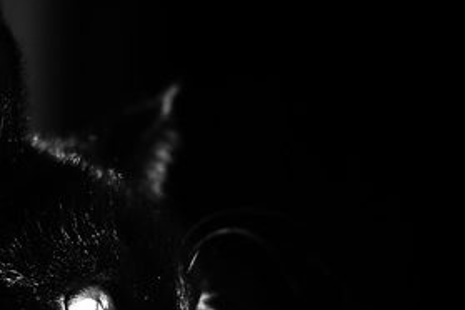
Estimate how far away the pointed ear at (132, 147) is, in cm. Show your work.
Edges: (163, 89), (163, 195)
Actual size ~ 3.1 cm
Size in pixels = 195 - 89 = 106 px
Focal length ~ 2080 px
Depth = focal length * actual size / size in pixels = 2080 * 3.1 / 106 = 60.8 cm
